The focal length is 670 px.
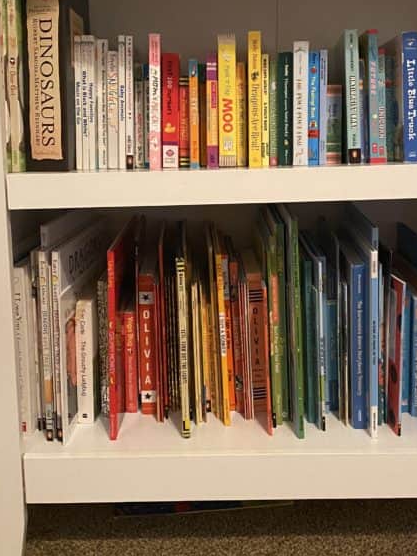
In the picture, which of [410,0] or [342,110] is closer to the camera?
[342,110]

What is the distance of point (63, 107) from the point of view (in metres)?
0.91

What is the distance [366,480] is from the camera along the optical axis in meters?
0.96

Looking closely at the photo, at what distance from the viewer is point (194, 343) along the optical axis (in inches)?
39.9

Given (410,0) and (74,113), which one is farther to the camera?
(410,0)

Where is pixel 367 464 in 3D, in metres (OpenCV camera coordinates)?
(0.23, 0.27, 0.96)

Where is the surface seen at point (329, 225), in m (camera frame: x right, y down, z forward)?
(0.23, -0.10, 1.24)

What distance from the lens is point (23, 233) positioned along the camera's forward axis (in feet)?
3.52

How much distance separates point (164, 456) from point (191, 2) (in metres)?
0.78

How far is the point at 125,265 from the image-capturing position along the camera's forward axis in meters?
1.11

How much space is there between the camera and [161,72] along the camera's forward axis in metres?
0.96

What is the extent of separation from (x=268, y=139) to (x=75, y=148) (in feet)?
0.90

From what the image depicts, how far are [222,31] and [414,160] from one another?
469 millimetres

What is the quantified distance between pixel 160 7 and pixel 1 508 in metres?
0.86

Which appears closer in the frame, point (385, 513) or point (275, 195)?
point (275, 195)

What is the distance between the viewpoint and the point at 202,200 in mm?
895

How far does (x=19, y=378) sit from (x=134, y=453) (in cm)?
19

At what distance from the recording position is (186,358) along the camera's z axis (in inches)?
39.9

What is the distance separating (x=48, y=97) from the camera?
0.92 metres

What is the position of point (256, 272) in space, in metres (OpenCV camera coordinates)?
(0.08, -0.01, 1.06)

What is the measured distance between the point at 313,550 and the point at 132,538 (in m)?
0.27
